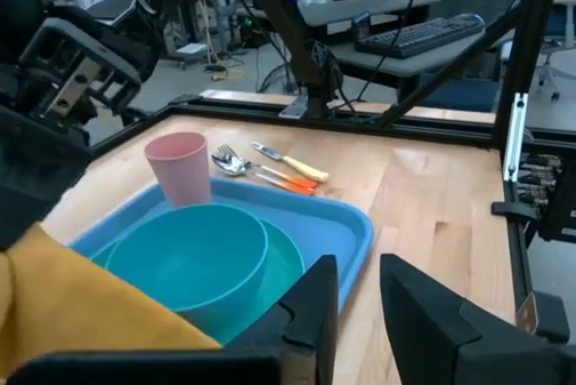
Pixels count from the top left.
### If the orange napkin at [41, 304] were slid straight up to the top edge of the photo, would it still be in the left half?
yes

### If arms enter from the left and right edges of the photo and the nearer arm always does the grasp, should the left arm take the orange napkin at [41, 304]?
yes

